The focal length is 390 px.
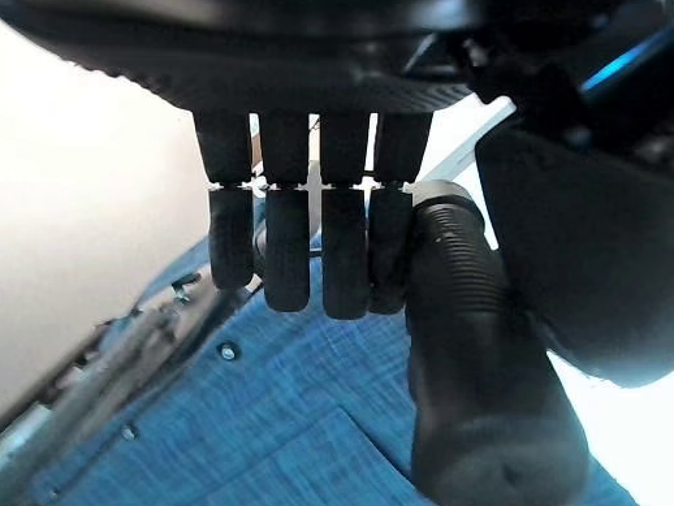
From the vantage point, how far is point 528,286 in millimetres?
74

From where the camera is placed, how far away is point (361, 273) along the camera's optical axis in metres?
0.106

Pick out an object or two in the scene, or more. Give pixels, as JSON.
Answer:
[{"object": "ribbed black grip", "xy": [482, 363]}]

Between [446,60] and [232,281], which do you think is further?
[232,281]

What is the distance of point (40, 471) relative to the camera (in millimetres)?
170

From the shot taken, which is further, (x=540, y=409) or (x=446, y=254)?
(x=446, y=254)

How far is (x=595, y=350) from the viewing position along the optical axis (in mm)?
68

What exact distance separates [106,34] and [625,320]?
0.291ft

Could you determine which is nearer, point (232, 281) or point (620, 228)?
point (620, 228)

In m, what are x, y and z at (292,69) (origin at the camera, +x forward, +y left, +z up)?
(0.064, 0.007, 0.030)

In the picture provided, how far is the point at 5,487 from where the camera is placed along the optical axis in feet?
0.533

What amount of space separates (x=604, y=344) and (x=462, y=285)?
0.085 feet

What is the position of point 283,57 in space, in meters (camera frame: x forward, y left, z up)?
(0.061, 0.008, 0.031)

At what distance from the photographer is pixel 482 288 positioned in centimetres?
8.2

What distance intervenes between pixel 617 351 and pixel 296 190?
7.7 cm

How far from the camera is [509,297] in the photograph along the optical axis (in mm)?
80

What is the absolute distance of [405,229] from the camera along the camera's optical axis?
0.107 m

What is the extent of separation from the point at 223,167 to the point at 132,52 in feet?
0.145
